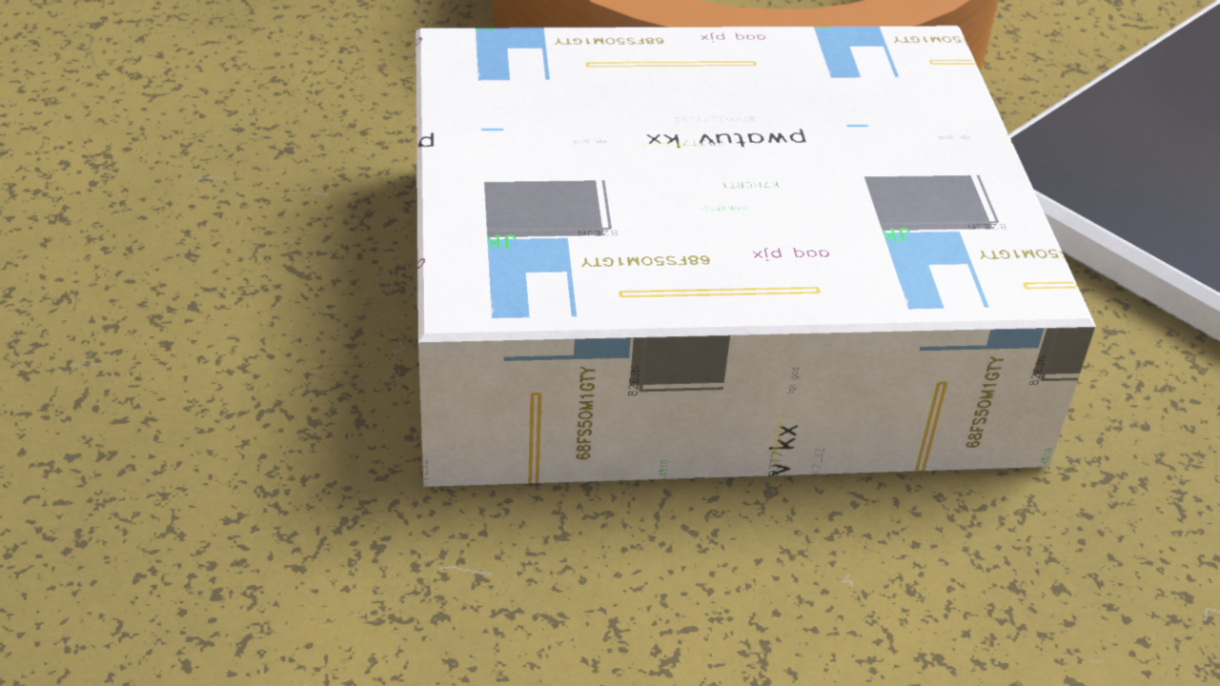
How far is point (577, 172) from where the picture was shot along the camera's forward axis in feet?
0.781

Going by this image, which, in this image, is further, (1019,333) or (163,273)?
(163,273)

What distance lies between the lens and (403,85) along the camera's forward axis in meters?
0.303

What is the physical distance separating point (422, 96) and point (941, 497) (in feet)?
0.317

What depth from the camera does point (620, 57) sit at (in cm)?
26.1

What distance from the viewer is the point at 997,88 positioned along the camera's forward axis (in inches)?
12.29

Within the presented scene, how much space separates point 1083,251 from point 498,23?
116mm

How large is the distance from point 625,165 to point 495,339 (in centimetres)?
4.1

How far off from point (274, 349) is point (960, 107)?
11.1cm

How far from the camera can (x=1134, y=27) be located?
331mm

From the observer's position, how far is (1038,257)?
22.9 centimetres

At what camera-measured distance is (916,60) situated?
265mm

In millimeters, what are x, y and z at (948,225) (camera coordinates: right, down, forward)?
(48, -17, 233)

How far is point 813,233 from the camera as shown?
230 millimetres

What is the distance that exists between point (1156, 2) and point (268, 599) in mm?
224

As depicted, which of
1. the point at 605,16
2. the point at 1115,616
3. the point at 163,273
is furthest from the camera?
the point at 605,16

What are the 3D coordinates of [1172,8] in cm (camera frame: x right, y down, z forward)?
(11.4, -6.8, 33.7)

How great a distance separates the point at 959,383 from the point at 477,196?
7.1 cm

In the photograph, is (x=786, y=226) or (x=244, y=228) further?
(x=244, y=228)

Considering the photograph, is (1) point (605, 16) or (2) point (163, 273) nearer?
(2) point (163, 273)

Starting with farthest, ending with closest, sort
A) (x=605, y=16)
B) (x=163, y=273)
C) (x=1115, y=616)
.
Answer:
1. (x=605, y=16)
2. (x=163, y=273)
3. (x=1115, y=616)

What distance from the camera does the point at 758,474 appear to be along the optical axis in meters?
0.234

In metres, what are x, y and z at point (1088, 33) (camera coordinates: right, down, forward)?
(0.094, -0.061, 0.328)
